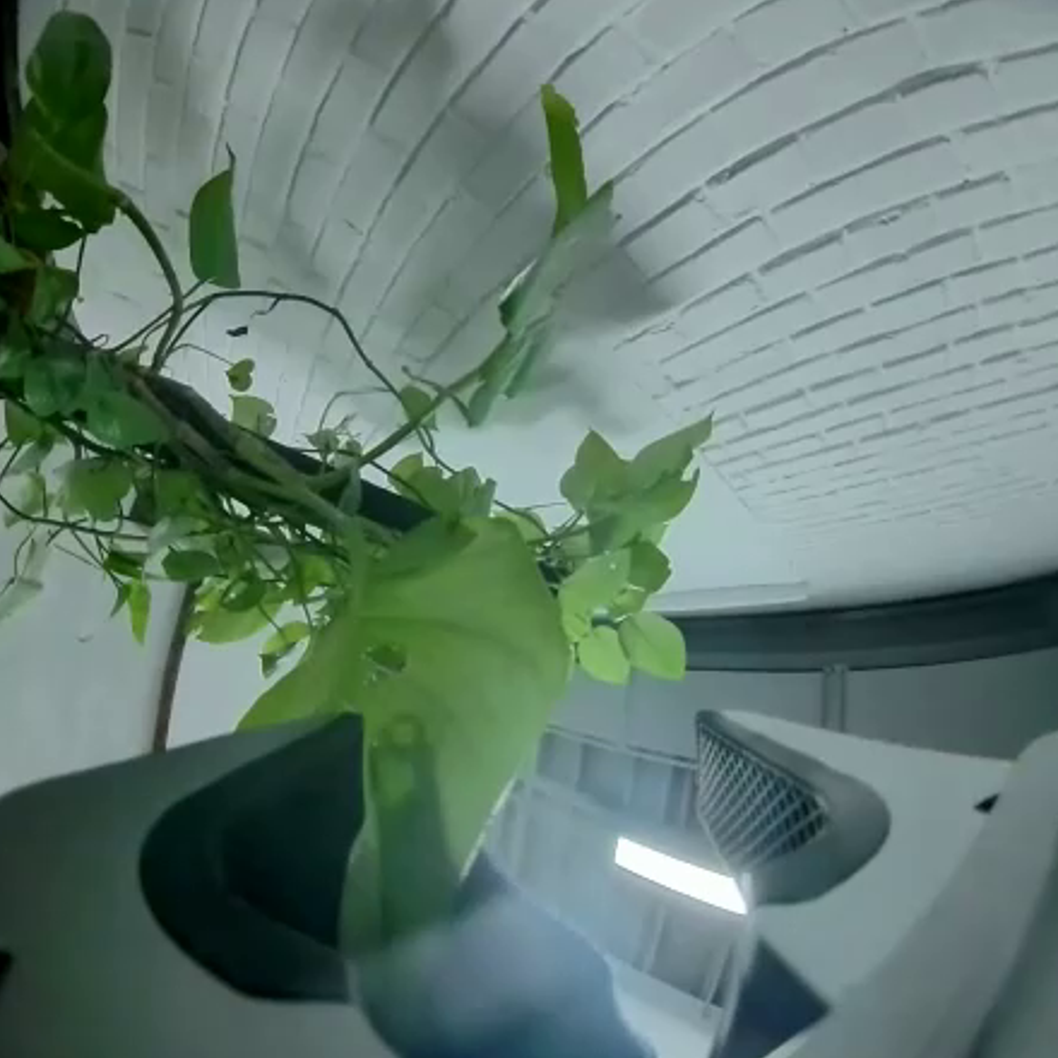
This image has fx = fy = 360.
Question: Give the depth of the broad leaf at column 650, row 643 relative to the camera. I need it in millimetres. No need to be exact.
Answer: roughly 692 mm

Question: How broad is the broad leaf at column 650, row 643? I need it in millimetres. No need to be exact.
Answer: roughly 124 mm

